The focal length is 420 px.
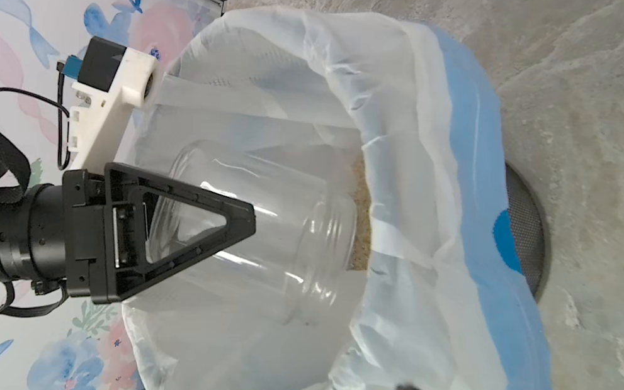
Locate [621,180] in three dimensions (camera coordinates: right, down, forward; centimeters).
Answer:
(21.3, -1.2, 38.0)

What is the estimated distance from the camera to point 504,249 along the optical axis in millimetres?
228

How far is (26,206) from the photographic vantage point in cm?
21.8

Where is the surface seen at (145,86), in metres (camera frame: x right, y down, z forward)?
(-0.105, -0.064, 0.247)

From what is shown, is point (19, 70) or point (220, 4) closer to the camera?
point (19, 70)

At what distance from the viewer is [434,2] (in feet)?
1.595

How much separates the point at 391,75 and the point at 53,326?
66.9cm

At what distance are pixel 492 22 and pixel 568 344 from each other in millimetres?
262

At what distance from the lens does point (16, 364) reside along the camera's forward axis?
1.926 feet

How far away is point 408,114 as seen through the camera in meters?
0.204

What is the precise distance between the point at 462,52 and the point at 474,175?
0.061 m

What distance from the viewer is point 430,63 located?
22.4 cm

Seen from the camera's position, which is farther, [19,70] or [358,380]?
[19,70]

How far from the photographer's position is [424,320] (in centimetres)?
18.2

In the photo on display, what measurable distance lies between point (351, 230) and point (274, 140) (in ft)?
0.462

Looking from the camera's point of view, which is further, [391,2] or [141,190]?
[391,2]

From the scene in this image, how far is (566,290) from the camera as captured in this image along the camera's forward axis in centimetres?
39.4

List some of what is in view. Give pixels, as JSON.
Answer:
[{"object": "clear glass jar", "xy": [270, 221]}]
